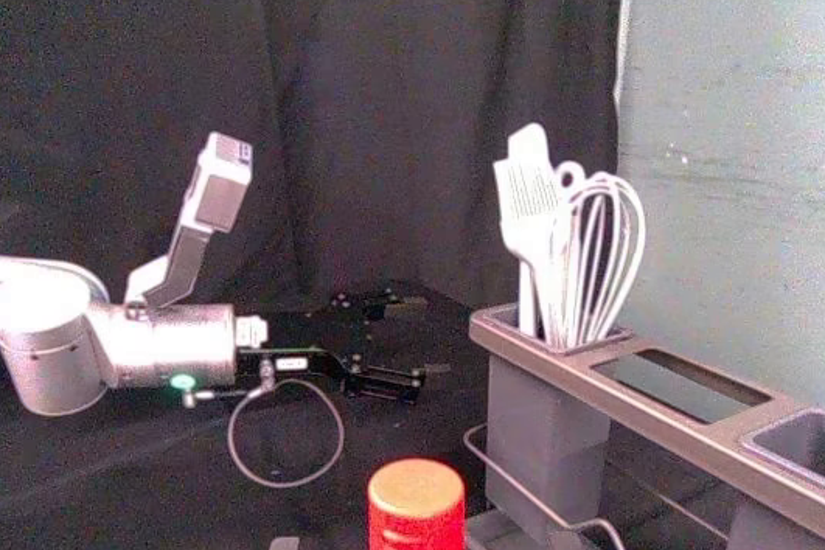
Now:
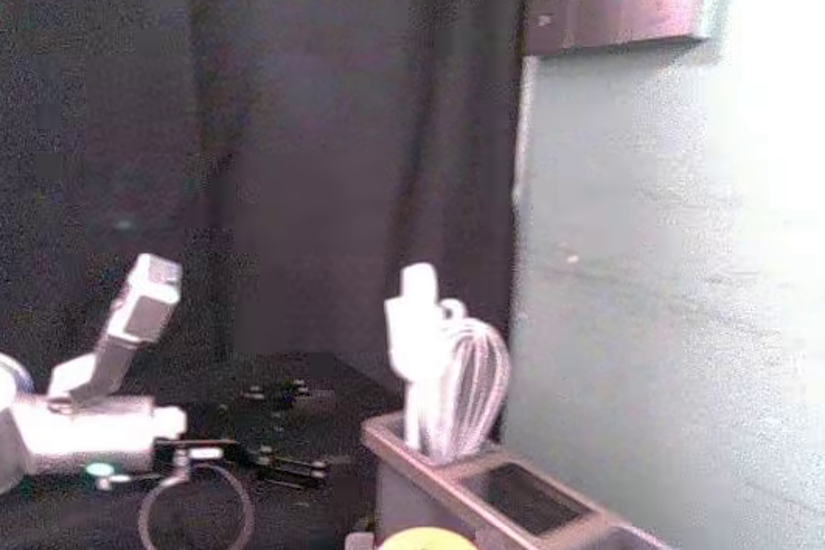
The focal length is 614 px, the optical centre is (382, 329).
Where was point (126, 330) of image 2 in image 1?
[198, 218]
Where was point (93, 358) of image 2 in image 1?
[167, 258]
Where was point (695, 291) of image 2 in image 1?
out of view
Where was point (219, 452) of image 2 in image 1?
[306, 363]
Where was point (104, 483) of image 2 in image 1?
[190, 400]
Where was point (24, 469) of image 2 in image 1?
[106, 382]
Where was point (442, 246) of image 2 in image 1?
hidden
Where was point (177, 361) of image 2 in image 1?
[260, 290]
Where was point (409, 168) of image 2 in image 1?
[495, 69]
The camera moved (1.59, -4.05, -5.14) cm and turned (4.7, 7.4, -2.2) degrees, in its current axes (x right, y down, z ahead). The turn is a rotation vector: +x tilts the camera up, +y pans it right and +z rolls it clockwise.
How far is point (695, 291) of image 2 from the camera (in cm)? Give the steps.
Same point in image 1: out of view, so can't triangulate
Depth by eye ≈ 79.4 cm
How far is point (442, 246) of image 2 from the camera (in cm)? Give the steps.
Same point in image 1: hidden, so can't triangulate
Depth by eye ≈ 101.4 cm
